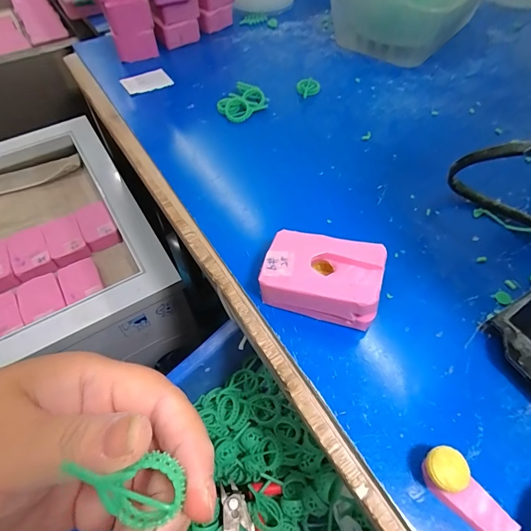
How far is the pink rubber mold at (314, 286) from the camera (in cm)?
22.6
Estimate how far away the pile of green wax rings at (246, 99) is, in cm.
36.0
